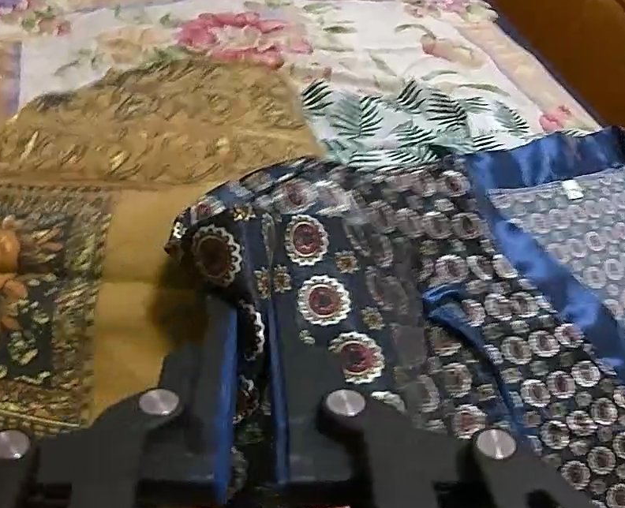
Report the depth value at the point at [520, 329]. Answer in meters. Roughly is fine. I'd say 0.22 m.
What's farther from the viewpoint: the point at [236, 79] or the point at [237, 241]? The point at [236, 79], by depth.
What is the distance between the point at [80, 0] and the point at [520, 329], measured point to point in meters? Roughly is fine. Straight line: 1.05 m.
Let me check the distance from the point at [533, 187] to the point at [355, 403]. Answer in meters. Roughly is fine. ~0.26 m
